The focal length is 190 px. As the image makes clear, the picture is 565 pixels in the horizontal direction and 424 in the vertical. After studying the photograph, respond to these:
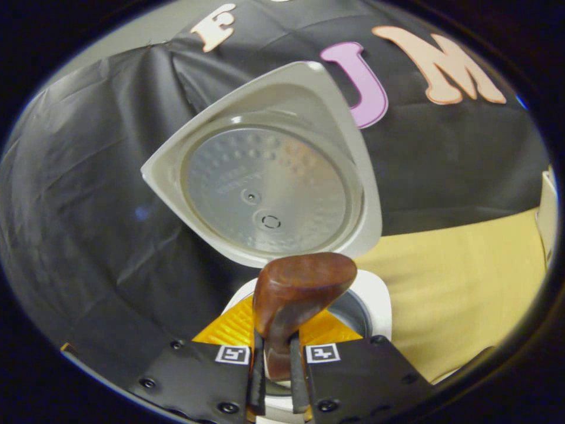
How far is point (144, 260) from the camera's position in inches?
15.35

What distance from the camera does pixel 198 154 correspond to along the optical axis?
14.3cm

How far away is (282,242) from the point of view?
0.682 ft

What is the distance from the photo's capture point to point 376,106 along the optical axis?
39.9 cm

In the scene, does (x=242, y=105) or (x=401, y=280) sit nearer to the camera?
(x=242, y=105)

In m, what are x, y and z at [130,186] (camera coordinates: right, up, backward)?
(-0.410, 0.083, -0.390)

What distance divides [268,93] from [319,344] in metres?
0.166

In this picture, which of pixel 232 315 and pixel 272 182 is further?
pixel 272 182

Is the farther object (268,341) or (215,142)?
(215,142)

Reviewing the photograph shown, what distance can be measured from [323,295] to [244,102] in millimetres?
133

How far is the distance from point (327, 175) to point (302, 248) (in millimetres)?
104

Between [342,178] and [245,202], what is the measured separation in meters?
0.091

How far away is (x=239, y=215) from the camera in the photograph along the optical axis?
191 mm

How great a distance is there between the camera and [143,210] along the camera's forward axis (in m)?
0.414

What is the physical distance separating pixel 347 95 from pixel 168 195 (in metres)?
0.533

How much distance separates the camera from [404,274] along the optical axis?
346 millimetres

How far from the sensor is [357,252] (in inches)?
7.26

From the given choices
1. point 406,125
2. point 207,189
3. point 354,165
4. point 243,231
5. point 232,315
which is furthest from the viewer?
point 406,125

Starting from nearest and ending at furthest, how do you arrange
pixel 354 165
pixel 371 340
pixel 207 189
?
pixel 371 340 → pixel 354 165 → pixel 207 189

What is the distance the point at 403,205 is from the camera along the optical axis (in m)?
0.533

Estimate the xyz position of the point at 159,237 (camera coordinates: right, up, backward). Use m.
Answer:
(-0.335, -0.078, -0.437)

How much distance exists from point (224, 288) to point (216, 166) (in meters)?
0.545

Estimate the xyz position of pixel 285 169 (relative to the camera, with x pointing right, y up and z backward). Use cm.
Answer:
(0.3, 3.7, -14.1)
